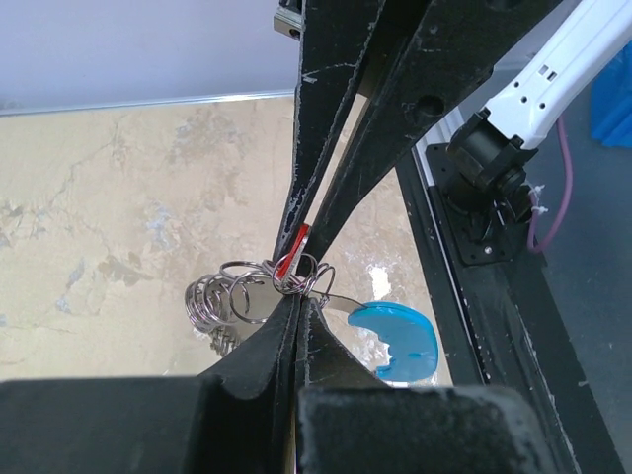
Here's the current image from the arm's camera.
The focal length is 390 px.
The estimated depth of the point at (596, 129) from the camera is 23.3 inches.
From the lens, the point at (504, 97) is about 15.7 inches away.
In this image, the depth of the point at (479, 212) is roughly 20.5 inches.
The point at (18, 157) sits 22.2 inches from the camera.
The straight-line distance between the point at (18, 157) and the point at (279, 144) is 15.2 inches.
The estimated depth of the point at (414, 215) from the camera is 21.4 inches.
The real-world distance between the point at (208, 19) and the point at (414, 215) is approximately 16.5 inches.
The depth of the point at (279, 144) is 23.3 inches.
